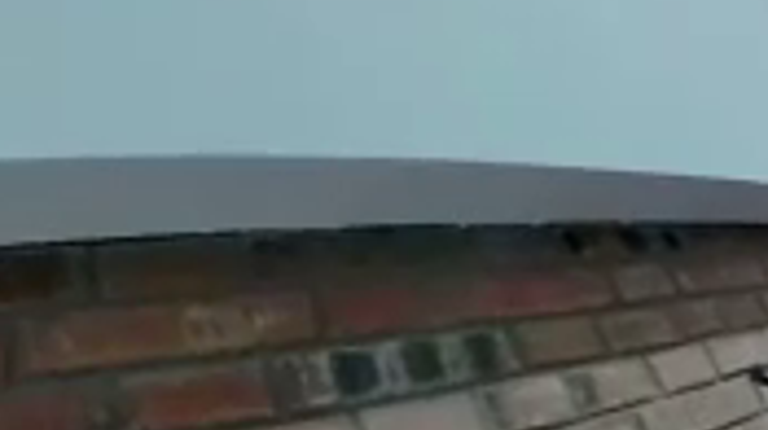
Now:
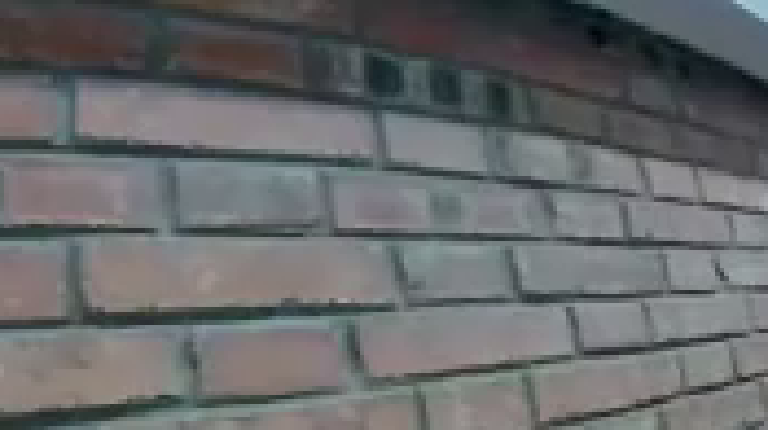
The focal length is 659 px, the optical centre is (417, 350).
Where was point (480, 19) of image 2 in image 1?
[446, 273]
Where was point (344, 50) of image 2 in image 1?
[309, 357]
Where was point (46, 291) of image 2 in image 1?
out of view
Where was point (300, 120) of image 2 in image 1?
out of view
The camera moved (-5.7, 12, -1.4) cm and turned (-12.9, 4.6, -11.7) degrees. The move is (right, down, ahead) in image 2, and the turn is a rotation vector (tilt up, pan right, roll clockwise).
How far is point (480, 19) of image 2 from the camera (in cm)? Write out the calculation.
In image 1: (446, 273)
Lens distortion: too large to triangulate
Depth ≈ 62.5 cm
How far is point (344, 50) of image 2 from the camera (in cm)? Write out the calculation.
In image 1: (309, 357)
Lens distortion: too large to triangulate
Depth ≈ 52.7 cm
